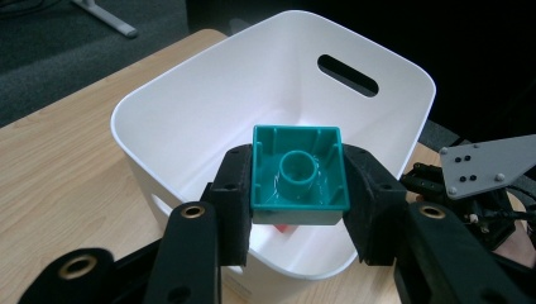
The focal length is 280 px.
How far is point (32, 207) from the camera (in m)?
0.274
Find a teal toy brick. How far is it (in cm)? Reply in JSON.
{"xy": [310, 164], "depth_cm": 9.8}
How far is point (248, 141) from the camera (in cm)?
36.2
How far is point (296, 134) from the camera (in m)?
0.109
